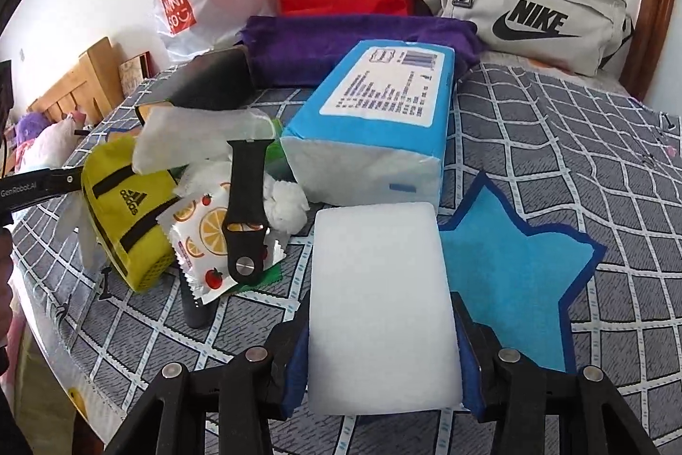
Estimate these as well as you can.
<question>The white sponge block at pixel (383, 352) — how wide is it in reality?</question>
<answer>~5 cm</answer>
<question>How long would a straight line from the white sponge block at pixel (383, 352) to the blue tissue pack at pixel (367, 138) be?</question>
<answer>~10 cm</answer>
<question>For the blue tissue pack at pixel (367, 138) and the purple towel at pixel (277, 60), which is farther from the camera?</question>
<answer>The purple towel</answer>
